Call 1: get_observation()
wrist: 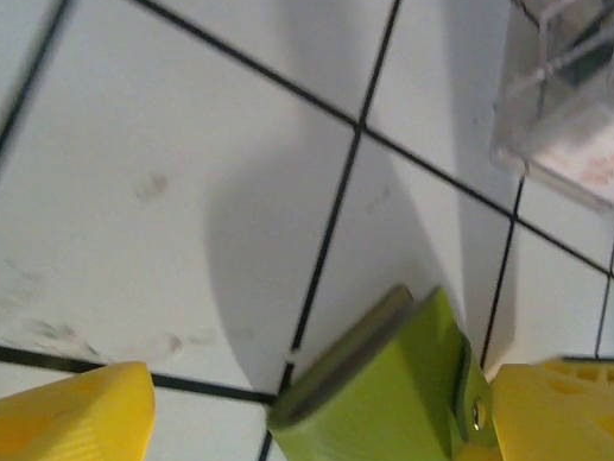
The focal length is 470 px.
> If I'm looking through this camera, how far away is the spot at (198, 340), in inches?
5.6 in
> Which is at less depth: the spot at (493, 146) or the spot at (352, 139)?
The spot at (352, 139)
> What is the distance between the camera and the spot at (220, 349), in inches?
5.7 in
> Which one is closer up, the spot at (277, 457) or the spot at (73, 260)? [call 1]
The spot at (73, 260)
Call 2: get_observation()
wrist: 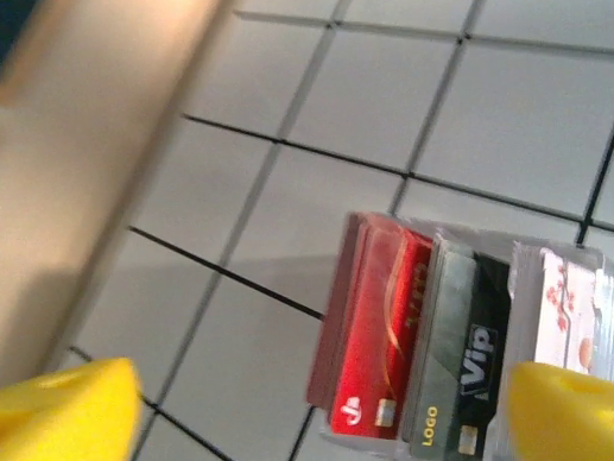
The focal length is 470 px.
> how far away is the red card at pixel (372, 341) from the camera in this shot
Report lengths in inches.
7.8 in
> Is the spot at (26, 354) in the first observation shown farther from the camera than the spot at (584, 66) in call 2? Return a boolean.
False
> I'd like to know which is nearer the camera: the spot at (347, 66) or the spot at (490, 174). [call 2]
The spot at (490, 174)
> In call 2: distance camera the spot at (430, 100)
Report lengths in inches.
11.6 in
